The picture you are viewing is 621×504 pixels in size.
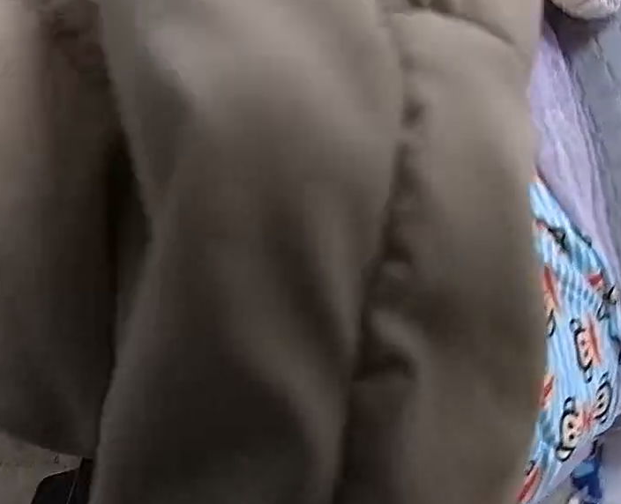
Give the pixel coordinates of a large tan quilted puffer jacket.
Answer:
(293, 236)

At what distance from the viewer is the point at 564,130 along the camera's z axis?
0.787 meters

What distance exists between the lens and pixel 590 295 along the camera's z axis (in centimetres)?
66.4

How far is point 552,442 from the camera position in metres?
0.582

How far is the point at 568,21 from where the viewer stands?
918mm

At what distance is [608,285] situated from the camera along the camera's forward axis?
2.300 ft

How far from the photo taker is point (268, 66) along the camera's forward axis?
0.170ft
